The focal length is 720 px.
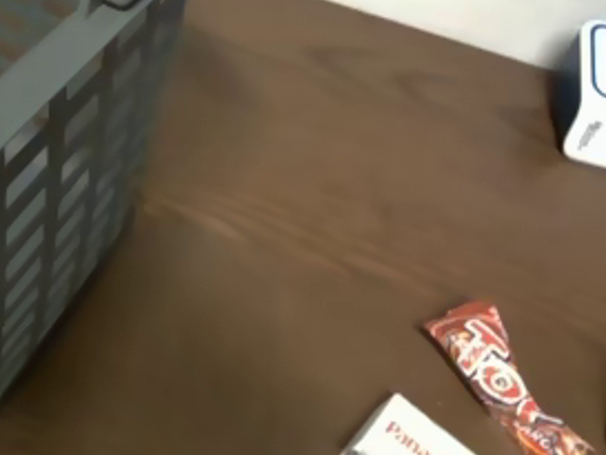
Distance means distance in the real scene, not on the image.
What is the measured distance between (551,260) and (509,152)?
0.400 feet

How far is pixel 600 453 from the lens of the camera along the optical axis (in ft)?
1.593

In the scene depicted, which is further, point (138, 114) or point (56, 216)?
point (138, 114)

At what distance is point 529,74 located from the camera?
0.746 meters

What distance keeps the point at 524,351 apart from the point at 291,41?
0.357 m

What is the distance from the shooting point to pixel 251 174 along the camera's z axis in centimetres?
56.5

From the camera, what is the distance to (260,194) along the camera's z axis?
0.554 m

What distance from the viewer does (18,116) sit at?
0.183 m

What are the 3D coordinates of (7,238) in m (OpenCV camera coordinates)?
(-0.115, 0.004, 0.280)

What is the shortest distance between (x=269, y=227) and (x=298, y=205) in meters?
0.034

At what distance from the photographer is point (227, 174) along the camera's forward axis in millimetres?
559

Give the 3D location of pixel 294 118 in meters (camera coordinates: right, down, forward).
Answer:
(-0.008, -0.095, 0.618)

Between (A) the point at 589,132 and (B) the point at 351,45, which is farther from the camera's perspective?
(B) the point at 351,45

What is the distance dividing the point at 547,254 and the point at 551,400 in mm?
131

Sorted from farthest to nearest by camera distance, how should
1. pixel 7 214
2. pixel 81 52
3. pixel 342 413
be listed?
pixel 342 413 > pixel 7 214 > pixel 81 52

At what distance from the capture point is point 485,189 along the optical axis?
0.618 metres

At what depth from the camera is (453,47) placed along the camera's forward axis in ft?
2.438

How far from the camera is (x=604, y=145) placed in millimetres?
654

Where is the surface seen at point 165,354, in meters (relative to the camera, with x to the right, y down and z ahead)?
(-0.086, 0.077, 0.454)

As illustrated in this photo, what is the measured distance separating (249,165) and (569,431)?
293mm

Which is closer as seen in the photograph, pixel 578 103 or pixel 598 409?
pixel 598 409

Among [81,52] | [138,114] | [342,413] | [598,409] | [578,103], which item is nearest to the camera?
[81,52]

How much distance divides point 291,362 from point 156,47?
238 mm
